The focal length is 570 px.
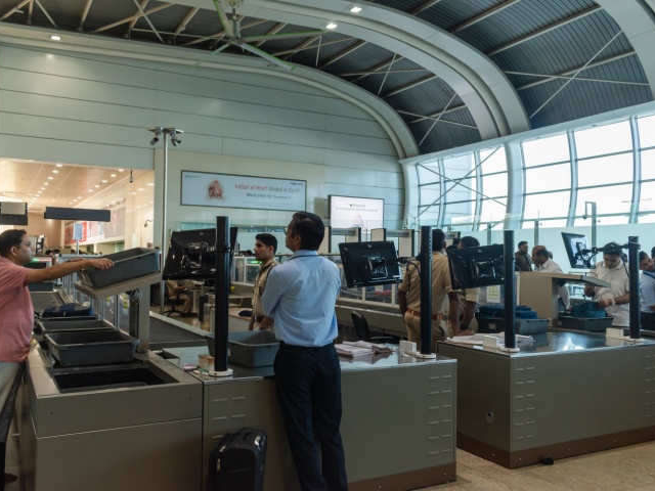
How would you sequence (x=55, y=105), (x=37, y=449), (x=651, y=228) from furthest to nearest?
(x=55, y=105) > (x=651, y=228) > (x=37, y=449)

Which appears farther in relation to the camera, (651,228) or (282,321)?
(651,228)

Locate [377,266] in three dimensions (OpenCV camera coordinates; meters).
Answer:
(0.29, 0.12, 3.34)

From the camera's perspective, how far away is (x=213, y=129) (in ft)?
49.4

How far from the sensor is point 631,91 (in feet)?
39.3

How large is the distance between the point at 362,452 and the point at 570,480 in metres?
1.38

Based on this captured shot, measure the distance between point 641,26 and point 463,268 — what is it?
8942 millimetres

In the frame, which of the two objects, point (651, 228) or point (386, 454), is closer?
point (386, 454)

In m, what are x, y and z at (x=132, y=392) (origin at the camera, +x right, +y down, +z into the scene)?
(-0.84, 0.63, 2.42)

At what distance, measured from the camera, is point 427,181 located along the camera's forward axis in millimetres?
18091

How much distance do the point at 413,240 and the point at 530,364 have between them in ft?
13.8

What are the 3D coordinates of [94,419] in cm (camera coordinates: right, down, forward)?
(-96, 72, 234)

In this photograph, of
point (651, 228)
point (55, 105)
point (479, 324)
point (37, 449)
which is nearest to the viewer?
point (37, 449)

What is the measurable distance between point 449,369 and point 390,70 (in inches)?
525

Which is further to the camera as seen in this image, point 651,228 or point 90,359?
point 651,228

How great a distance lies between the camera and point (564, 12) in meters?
11.5

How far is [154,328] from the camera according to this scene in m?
4.60

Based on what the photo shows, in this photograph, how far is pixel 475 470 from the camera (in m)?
3.53

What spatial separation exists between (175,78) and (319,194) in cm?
508

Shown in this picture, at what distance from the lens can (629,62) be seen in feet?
38.3

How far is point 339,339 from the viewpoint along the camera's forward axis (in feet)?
23.6

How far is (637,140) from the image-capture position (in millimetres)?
11962

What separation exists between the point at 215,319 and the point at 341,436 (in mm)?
877
